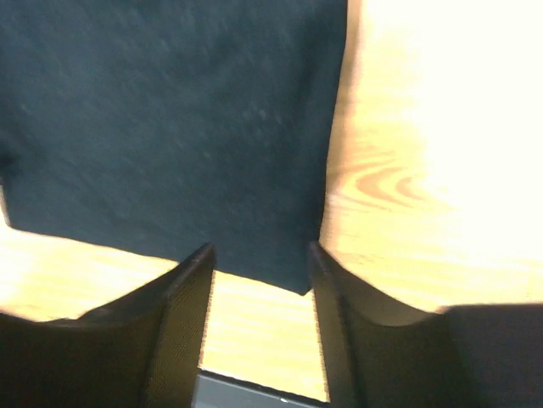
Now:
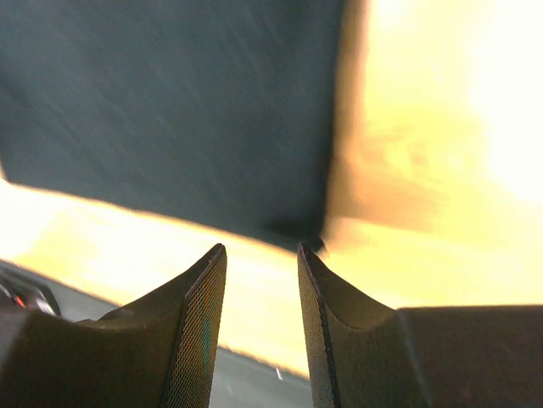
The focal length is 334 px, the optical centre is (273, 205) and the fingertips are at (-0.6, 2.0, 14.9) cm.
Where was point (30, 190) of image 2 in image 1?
[35, 237]
